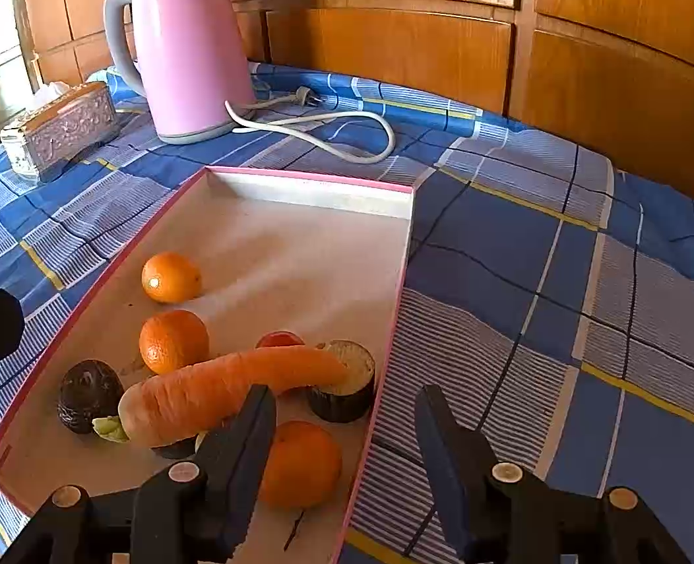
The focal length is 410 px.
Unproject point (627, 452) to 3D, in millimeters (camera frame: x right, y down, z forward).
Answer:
(157, 95, 172)

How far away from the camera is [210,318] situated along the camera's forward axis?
246mm

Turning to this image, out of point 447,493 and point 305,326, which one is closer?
point 447,493

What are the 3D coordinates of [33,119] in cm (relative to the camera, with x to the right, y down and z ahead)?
(-43.2, -22.7, 40.2)

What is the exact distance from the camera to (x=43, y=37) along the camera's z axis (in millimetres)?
855

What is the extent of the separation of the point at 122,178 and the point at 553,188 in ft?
1.520

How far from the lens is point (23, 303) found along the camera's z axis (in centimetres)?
25.6

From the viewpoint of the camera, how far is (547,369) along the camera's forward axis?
218mm

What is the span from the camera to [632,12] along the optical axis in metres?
0.277

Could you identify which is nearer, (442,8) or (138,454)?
(138,454)

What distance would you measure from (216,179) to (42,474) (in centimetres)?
27.1

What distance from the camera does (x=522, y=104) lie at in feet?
1.402

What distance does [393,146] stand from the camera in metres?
0.400

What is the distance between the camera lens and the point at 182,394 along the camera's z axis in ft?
0.493

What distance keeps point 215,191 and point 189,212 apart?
0.118ft

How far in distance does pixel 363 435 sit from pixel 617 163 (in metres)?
0.438

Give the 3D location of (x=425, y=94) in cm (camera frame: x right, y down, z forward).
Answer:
(10.1, -24.1, 47.5)

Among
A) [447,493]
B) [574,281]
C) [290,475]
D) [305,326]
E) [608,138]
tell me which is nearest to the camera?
[447,493]

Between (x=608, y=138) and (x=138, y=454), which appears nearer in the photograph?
(x=138, y=454)

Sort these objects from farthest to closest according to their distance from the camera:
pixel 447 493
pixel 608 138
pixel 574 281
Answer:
pixel 608 138 → pixel 574 281 → pixel 447 493

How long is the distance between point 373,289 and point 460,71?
34.3 centimetres

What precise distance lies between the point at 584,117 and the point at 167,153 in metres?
0.502

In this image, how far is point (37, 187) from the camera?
438mm
